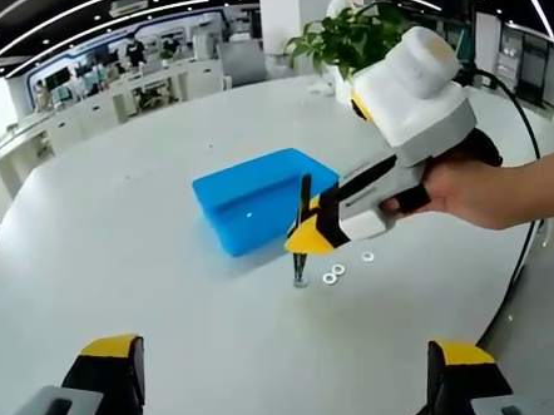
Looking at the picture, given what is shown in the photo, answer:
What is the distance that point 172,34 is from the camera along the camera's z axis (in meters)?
4.086

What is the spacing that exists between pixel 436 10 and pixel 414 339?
20.533 ft

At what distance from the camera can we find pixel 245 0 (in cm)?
428.5

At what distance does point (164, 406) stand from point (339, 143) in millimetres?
534

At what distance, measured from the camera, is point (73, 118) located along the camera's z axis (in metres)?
1.772

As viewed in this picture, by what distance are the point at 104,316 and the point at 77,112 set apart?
244.2cm

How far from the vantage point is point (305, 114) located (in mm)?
694

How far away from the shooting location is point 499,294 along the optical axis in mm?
213

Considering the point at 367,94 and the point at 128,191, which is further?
the point at 128,191

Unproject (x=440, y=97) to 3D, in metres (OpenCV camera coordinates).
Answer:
(0.096, -0.066, 0.124)

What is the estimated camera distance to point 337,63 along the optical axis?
2.085 ft

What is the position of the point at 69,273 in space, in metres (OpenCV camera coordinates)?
(-0.316, 0.099, 0.299)

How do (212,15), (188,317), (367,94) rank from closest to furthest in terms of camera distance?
(367,94) → (188,317) → (212,15)

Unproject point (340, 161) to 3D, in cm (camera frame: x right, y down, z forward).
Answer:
(11.7, -8.6, 47.3)

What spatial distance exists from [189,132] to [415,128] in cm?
64.5

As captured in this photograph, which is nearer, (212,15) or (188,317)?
(188,317)

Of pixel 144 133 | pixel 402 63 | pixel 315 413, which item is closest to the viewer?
pixel 402 63

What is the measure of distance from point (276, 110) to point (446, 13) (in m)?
5.657

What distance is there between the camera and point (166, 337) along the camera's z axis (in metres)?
0.228

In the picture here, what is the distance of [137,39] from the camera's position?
12.568ft

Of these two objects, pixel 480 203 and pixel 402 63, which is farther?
pixel 480 203

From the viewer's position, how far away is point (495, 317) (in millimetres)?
193

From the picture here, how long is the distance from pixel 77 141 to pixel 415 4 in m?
6.388
